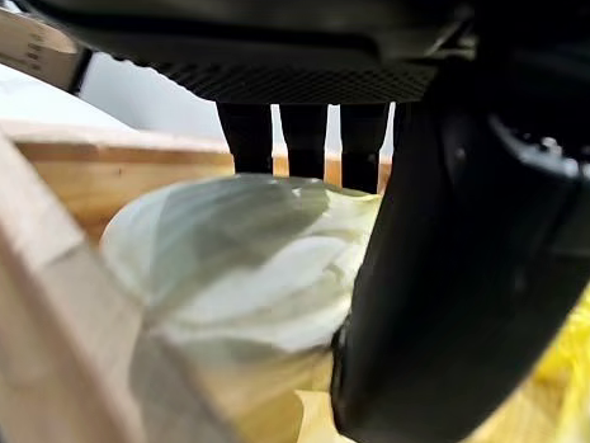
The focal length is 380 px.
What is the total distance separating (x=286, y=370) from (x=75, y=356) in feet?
0.16

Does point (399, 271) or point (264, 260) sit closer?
point (399, 271)

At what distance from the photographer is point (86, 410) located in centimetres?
9.1

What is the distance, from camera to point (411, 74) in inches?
2.36

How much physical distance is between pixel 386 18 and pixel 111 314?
0.09 meters

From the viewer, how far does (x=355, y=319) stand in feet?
0.26

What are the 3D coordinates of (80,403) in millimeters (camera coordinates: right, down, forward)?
(-48, 41, 92)

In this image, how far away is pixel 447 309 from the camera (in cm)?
5.9

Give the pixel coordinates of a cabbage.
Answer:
(236, 269)

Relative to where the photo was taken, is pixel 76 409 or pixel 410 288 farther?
pixel 76 409

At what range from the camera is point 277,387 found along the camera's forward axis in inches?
3.62

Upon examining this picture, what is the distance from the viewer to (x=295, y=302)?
0.305ft

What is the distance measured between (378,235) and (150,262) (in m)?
0.07

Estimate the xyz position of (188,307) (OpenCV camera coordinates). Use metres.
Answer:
(-0.025, 0.021, 0.095)

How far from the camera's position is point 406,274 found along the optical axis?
0.06 metres

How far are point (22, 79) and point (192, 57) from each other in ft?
3.92

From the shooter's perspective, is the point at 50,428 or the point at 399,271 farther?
the point at 50,428

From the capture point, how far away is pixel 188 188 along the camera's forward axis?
11.6 cm
